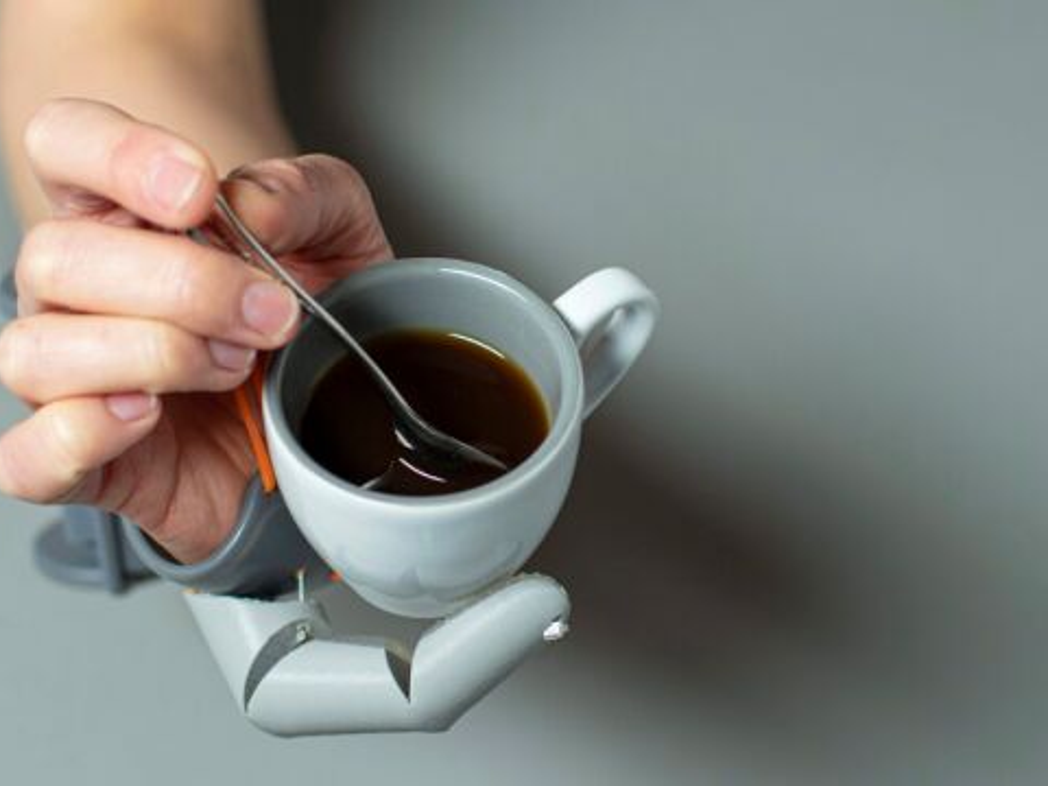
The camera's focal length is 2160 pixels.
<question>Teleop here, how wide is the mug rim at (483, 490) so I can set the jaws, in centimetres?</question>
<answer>7.7 centimetres or so.</answer>
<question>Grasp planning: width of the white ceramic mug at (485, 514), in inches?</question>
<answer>Just about 3.0 inches.</answer>
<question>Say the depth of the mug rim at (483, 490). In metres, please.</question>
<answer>0.503 metres from the camera.</answer>
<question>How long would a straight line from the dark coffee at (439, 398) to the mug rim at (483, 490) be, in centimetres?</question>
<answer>Looks like 5.9 centimetres.</answer>
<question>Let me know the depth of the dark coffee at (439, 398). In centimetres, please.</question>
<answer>Maybe 55.7 centimetres.</answer>
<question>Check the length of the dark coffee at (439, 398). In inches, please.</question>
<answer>I'd put the dark coffee at (439, 398) at 2.5 inches.</answer>
